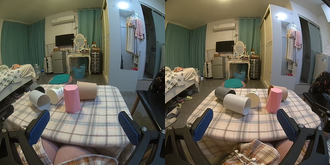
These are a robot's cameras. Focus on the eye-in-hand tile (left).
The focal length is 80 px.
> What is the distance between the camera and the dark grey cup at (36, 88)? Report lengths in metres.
approx. 0.37 metres
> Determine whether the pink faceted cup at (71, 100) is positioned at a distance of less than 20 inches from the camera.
yes
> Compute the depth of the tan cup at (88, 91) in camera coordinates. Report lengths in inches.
approx. 14 inches
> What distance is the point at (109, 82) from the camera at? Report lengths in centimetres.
approx. 146 centimetres
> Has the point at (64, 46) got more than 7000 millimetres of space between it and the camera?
no
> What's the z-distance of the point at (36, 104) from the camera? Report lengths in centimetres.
approx. 28 centimetres
